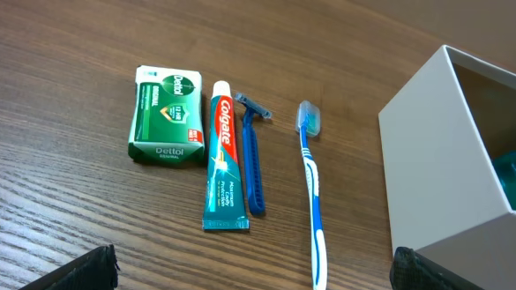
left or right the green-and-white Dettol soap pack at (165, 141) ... Left
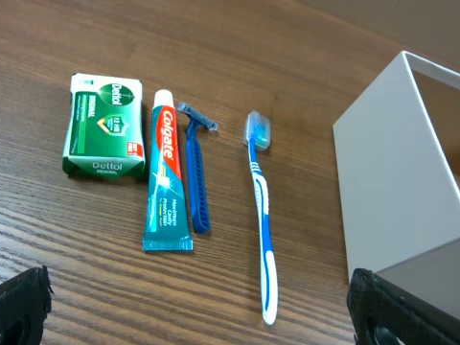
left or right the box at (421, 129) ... Right
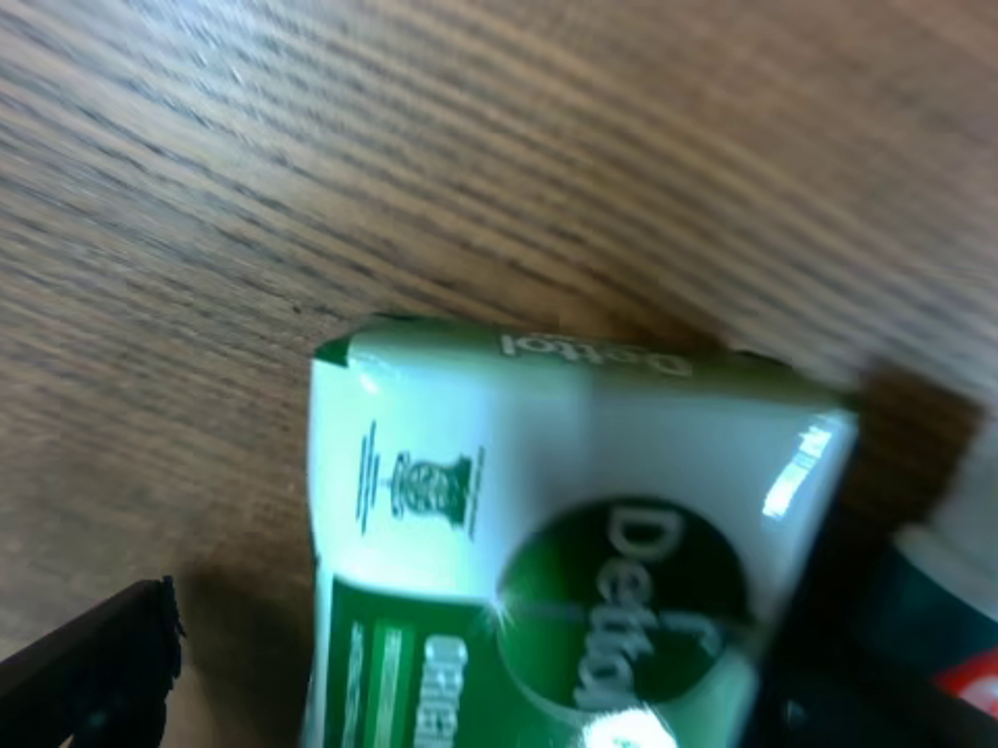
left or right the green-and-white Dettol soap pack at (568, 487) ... Right
